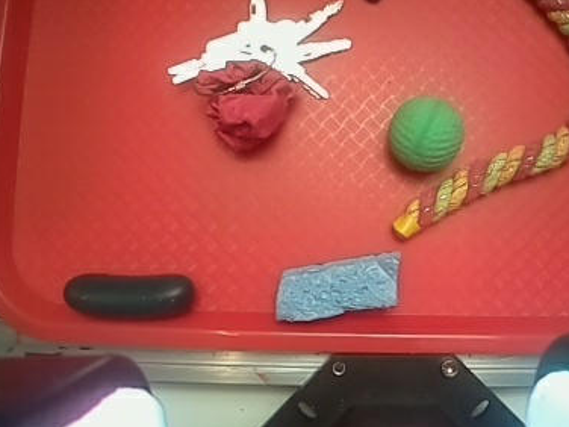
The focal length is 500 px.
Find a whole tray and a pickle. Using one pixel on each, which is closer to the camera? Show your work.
Whole tray: pixel (386, 34), depth ≈ 29.8 cm
Pickle: pixel (127, 296), depth ≈ 26.4 cm
Compare the depths: 26.4 < 29.8
Closer: pickle
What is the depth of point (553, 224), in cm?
28.7
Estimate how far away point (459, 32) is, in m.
0.298
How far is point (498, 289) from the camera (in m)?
0.284
